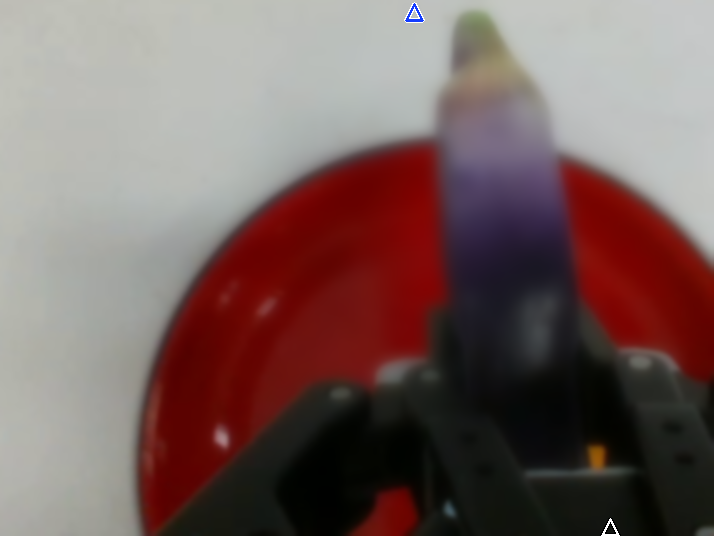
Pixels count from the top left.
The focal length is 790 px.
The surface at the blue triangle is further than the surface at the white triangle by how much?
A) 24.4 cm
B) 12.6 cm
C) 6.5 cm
A

